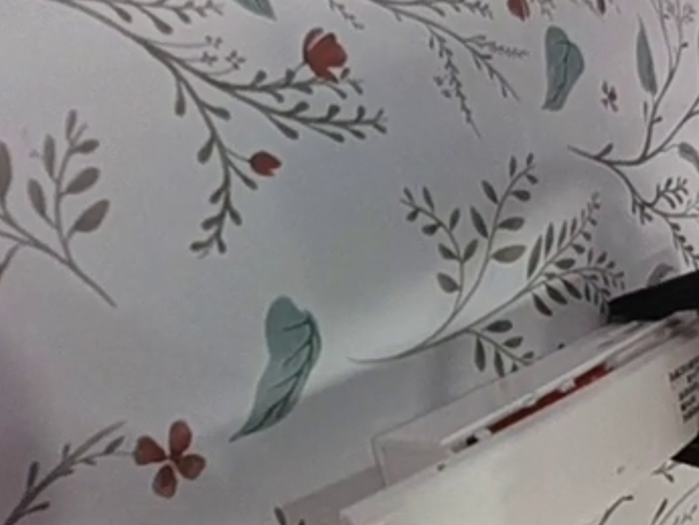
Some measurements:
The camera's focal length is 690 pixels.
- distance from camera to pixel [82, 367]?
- 4.2 inches
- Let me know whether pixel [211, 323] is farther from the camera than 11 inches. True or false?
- False
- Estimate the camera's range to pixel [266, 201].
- 5.2 inches
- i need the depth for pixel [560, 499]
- 5.2 inches
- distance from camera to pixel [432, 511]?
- 4.4 inches
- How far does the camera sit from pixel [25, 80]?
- 4.2 inches
